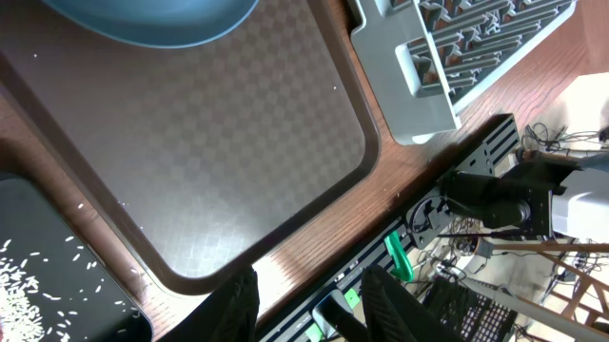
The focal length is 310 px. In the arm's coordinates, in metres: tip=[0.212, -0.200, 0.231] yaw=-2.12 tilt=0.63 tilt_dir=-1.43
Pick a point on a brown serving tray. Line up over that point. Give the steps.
Brown serving tray: pixel (210, 137)
Going straight down, the gripper lands at: (186, 189)
Gap right in the image: about 0.023 m
Gap up in the image: about 0.052 m
Image right, in the arm's axes = (cos(yaw), sin(yaw)) = (cos(-2.12), sin(-2.12)) = (-0.522, -0.853)
Image up, in the arm's axes = (-sin(yaw), cos(yaw)) = (0.853, -0.522)
Move = gap right * image right + gap up * image up = 0.023 * (-0.522, -0.853) + 0.052 * (0.853, -0.522) = (0.032, -0.047) m
Goal = tip + move = (0.212, -0.200) + (0.032, -0.047) = (0.244, -0.247) m
Length of the move = sqrt(0.032^2 + (-0.047)^2) = 0.057 m
Lined up before moving (within 0.02 m)? 0.057 >= 0.02, so no
